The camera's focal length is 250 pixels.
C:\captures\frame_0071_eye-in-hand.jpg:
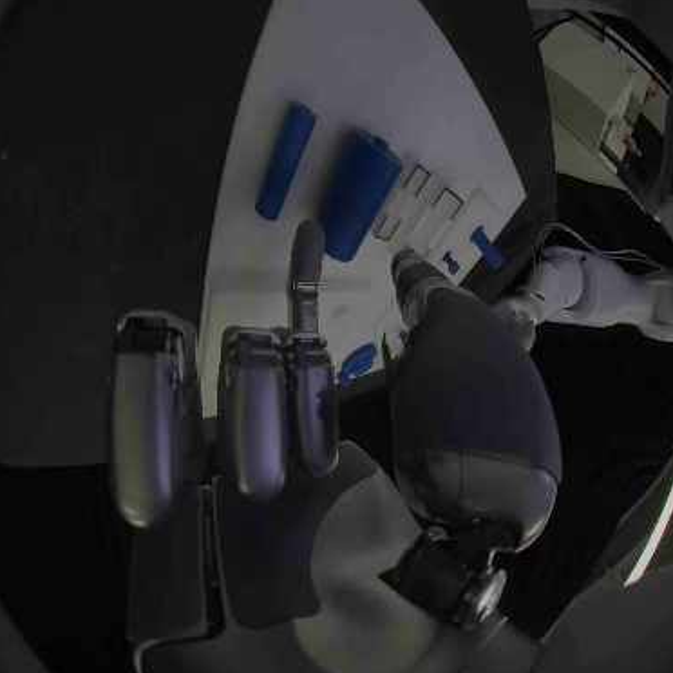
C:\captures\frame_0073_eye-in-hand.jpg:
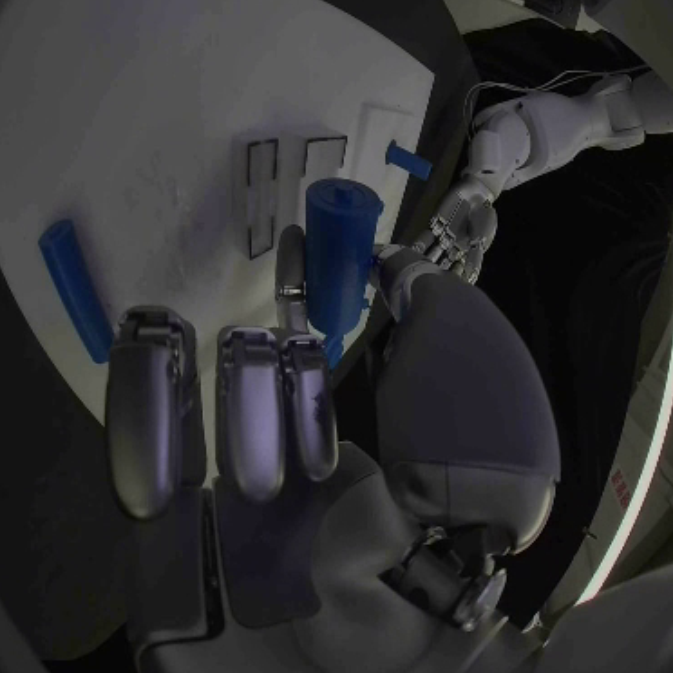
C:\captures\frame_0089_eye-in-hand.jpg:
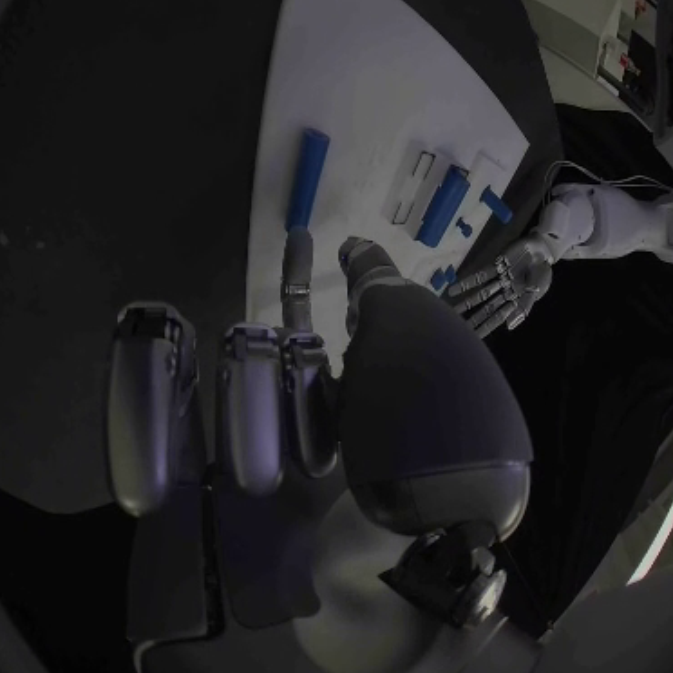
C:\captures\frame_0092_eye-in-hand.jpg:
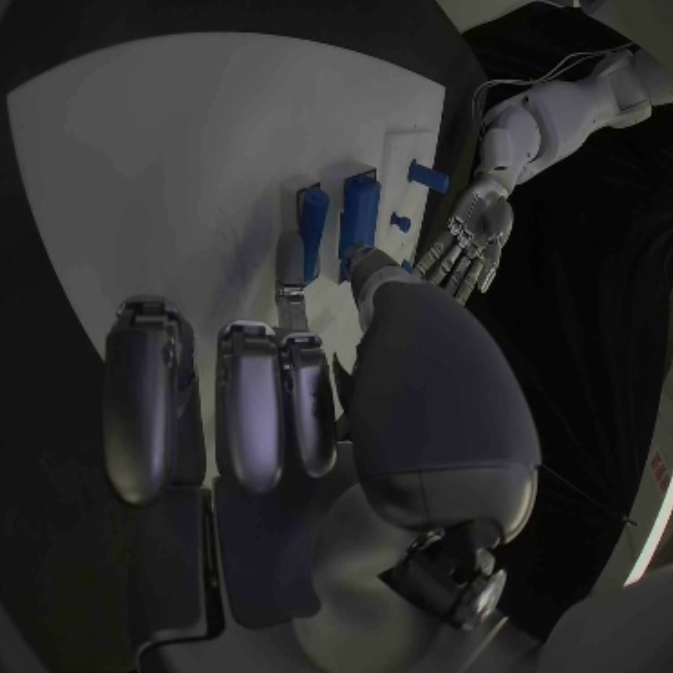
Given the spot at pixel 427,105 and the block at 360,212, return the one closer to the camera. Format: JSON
{"answer": "block at 360,212"}
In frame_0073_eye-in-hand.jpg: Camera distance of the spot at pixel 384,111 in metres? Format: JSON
{"answer_m": 0.175}
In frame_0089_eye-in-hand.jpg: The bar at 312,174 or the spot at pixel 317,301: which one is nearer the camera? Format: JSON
{"answer": "bar at 312,174"}
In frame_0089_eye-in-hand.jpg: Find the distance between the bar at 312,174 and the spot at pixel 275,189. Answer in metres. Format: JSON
{"answer_m": 0.024}
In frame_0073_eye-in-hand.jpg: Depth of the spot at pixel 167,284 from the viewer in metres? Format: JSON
{"answer_m": 0.108}
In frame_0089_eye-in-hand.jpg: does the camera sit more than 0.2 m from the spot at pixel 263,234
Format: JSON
{"answer": false}
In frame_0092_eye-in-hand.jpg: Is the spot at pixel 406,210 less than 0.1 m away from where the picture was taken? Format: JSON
{"answer": false}
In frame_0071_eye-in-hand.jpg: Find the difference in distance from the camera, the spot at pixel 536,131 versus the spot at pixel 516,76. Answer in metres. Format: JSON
{"answer_m": 0.062}
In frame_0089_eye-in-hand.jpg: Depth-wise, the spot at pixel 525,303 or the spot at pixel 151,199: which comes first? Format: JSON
{"answer": "spot at pixel 151,199"}
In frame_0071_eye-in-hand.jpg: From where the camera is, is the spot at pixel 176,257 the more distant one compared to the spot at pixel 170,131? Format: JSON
{"answer": true}
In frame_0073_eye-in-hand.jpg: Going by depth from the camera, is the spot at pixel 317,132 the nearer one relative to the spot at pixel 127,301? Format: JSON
{"answer": false}
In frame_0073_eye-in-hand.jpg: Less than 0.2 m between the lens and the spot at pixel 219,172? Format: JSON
{"answer": true}
